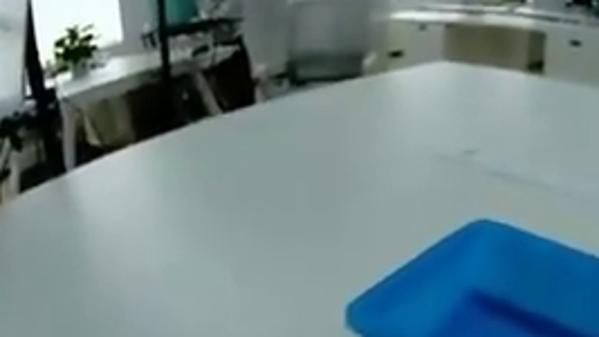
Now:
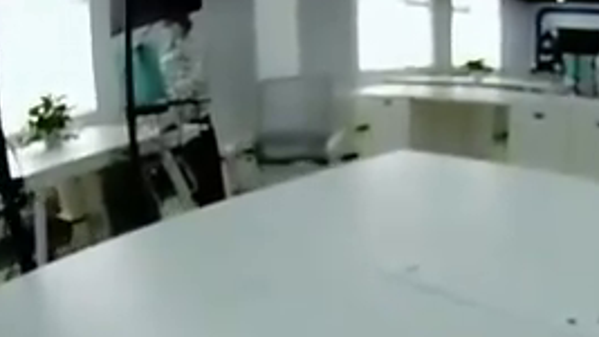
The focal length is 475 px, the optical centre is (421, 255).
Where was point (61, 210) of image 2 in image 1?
[89, 136]
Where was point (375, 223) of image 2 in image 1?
[425, 117]
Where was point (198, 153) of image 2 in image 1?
[230, 75]
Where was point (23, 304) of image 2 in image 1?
[57, 198]
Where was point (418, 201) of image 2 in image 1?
[466, 101]
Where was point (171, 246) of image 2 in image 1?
[210, 142]
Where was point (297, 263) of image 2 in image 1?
[348, 148]
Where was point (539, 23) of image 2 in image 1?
out of view
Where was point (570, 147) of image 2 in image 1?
out of view
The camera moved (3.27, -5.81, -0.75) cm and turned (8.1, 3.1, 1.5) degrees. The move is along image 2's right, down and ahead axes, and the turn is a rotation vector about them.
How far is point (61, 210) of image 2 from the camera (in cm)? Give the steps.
Same point in image 1: (89, 136)
Lens distortion: too large to triangulate
Depth ≈ 221.1 cm
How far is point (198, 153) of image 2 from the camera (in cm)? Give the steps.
Same point in image 1: (230, 75)
Lens distortion: too large to triangulate
Depth ≈ 235.5 cm
